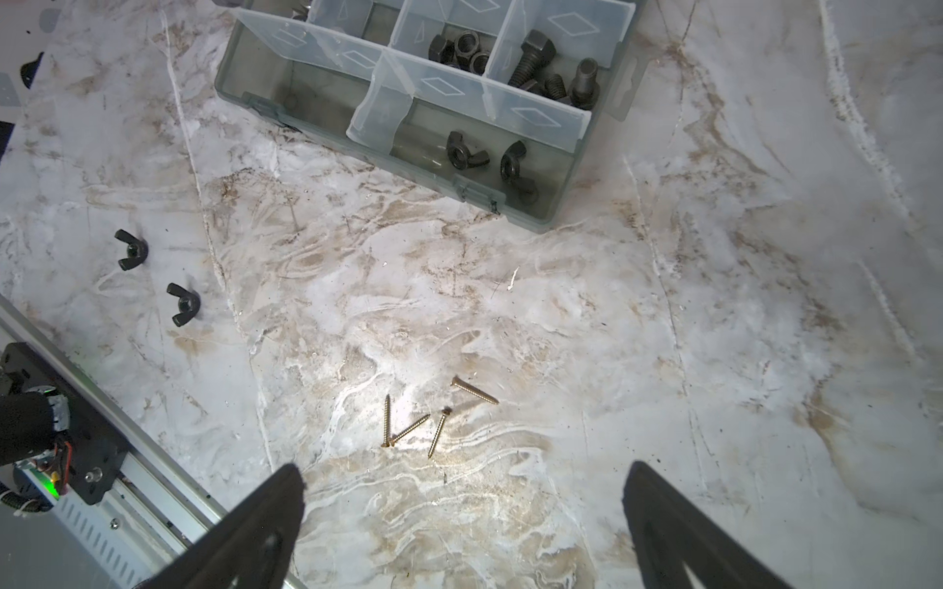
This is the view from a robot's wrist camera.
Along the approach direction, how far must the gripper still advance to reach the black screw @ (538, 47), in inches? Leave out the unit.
8.8
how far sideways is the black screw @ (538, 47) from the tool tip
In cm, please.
right: 5.6
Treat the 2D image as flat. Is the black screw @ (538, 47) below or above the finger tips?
above
